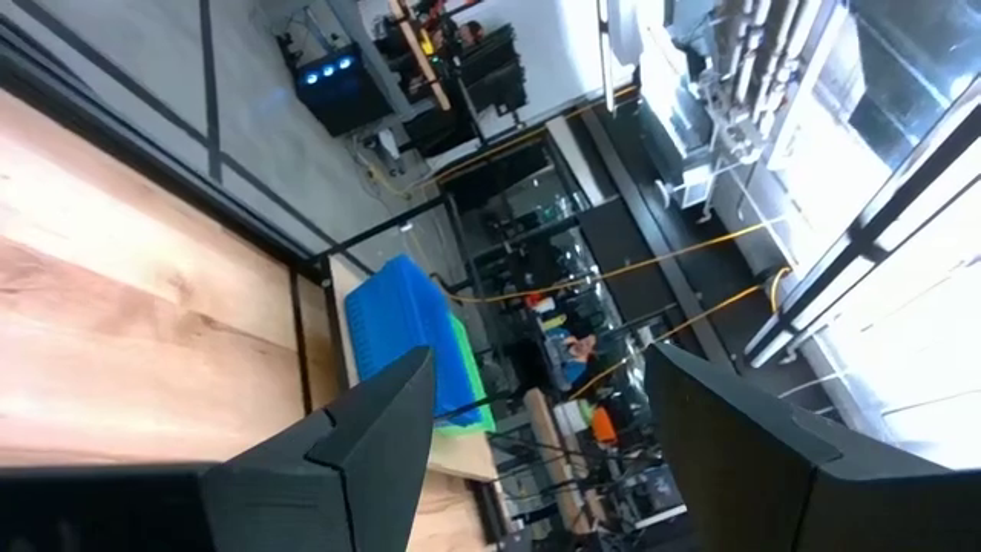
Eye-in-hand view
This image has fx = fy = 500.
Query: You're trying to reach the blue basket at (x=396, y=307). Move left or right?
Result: Left.
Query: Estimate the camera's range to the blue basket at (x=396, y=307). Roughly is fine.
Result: 44 cm.
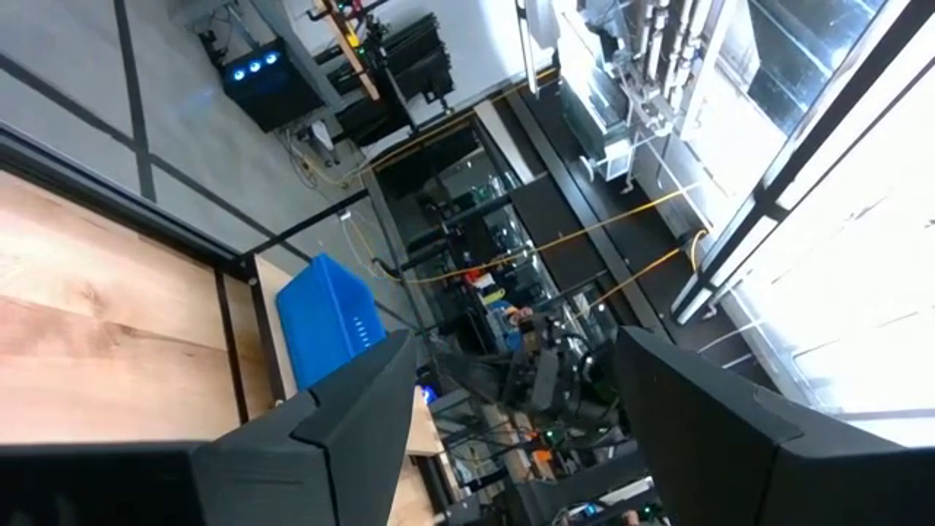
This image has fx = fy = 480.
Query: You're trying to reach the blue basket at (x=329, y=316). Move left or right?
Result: Left.
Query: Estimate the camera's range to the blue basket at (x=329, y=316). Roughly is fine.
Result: 43 cm.
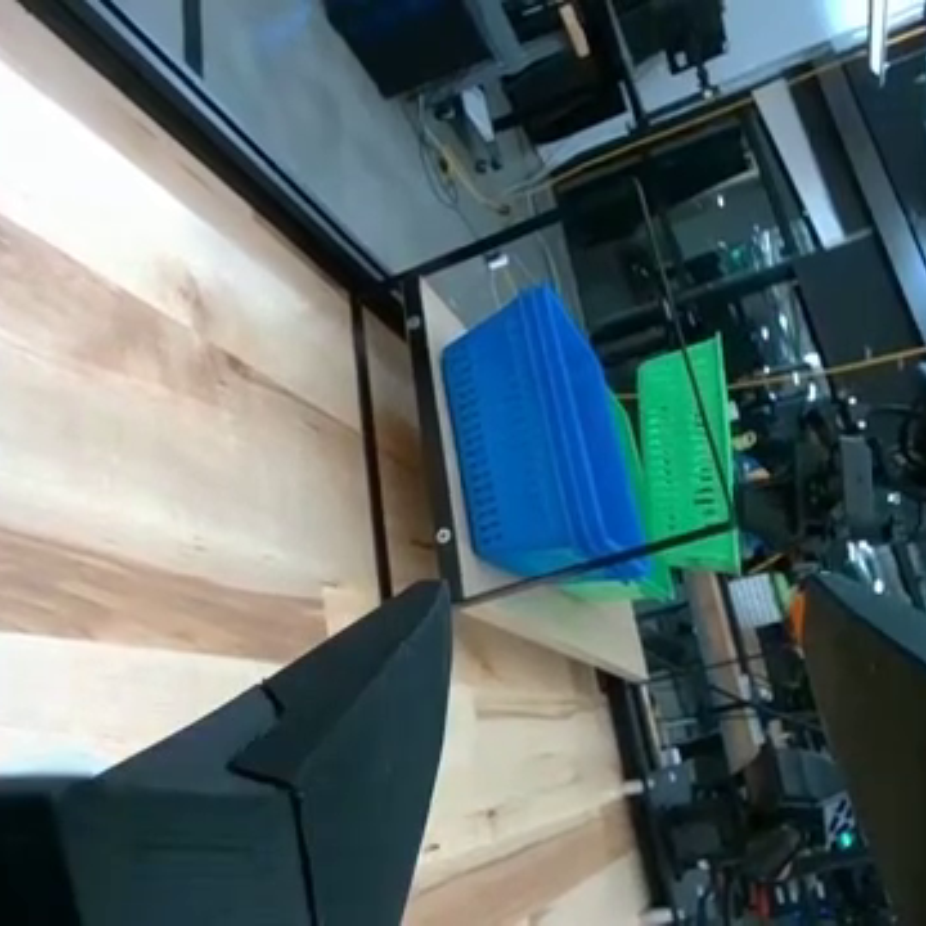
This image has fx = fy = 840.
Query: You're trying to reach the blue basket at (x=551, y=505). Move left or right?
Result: Left.
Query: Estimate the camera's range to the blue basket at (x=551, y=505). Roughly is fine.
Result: 42 cm.
